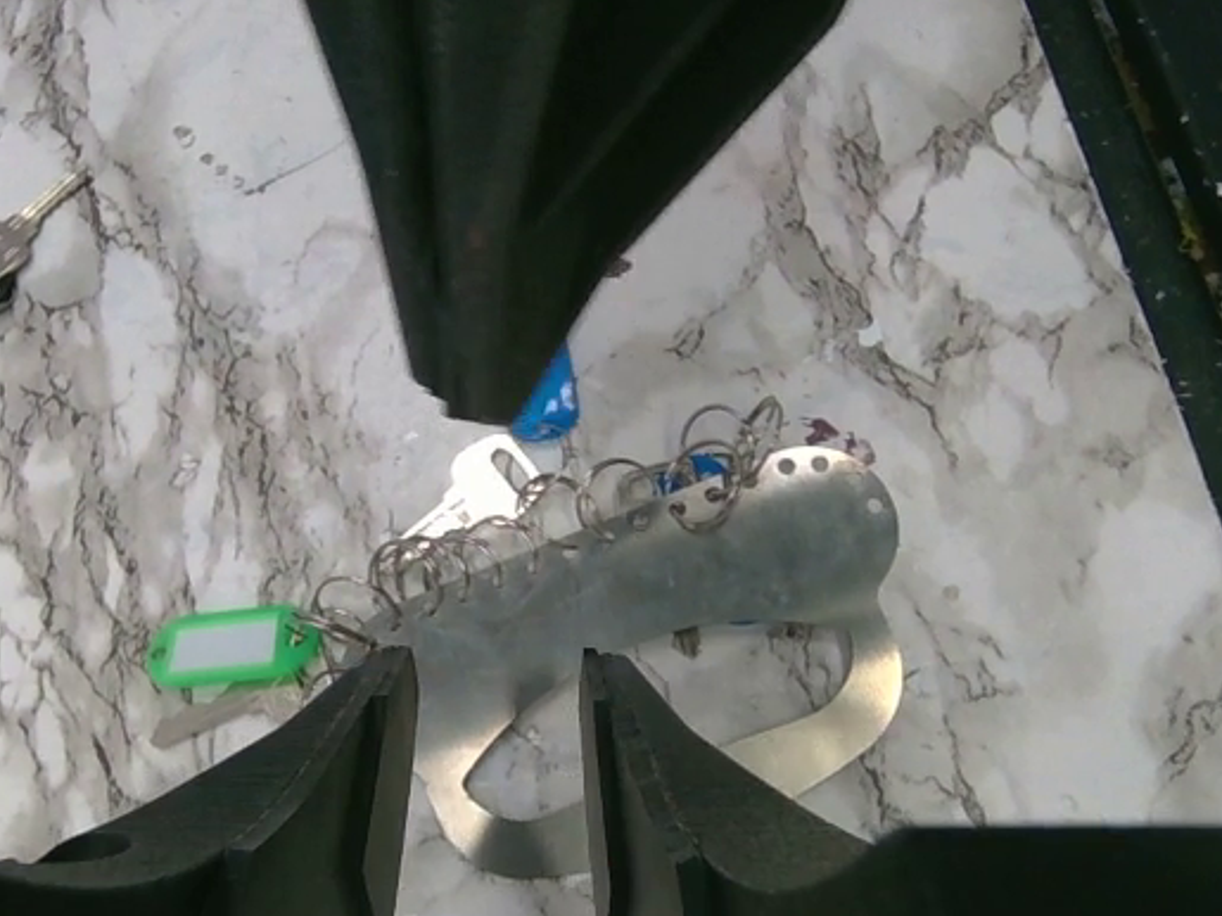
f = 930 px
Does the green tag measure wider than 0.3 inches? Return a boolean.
True
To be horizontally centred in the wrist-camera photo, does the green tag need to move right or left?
Right
